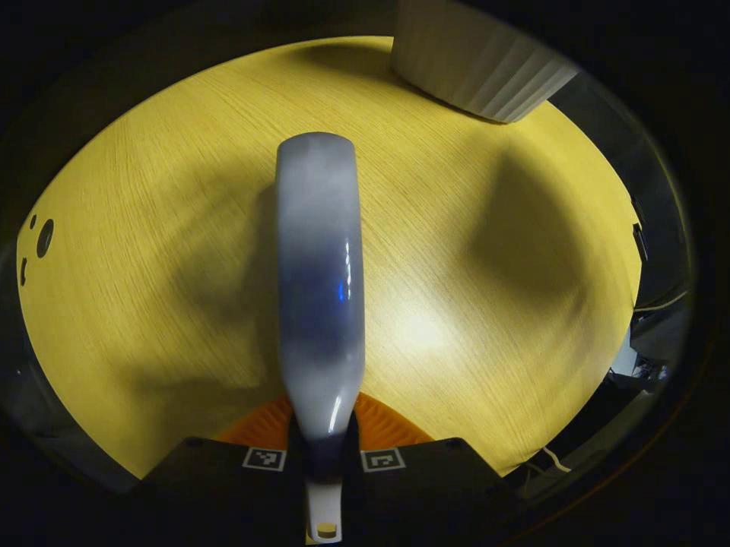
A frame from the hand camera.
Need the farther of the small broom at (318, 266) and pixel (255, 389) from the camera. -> pixel (255, 389)
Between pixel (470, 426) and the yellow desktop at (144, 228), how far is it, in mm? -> approx. 300 mm
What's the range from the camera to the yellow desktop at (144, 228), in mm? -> approx. 112 mm
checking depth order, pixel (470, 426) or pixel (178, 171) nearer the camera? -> pixel (178, 171)
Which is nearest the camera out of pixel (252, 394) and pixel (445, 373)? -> pixel (252, 394)
